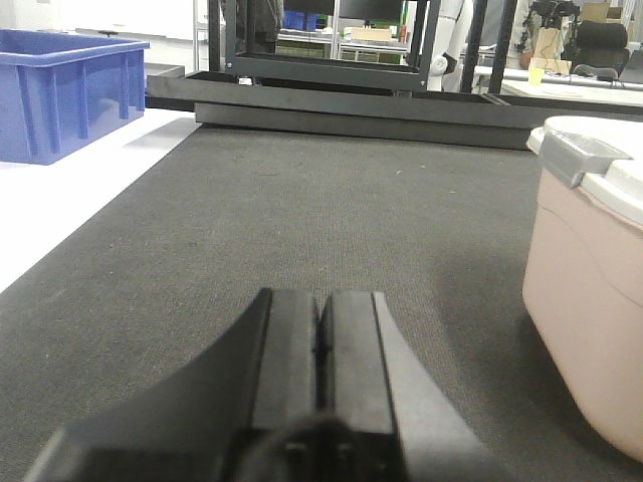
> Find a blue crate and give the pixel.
(x=61, y=94)
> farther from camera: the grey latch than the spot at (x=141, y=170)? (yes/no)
no
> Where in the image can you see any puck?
no puck in this image
